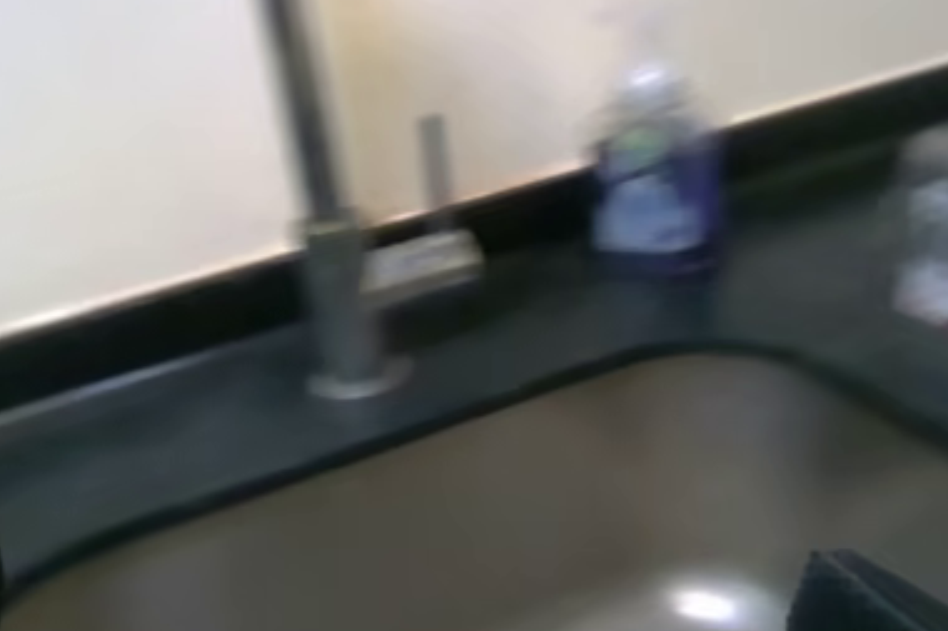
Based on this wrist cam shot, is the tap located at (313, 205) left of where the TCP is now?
yes
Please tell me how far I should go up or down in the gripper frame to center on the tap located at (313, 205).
0.080m down
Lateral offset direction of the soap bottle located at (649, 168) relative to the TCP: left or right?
right
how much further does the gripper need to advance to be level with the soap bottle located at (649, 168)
0.390m
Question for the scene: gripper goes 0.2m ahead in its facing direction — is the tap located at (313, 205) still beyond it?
yes
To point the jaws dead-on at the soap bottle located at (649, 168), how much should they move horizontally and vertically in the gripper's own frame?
0.142m to the right; 0.090m down
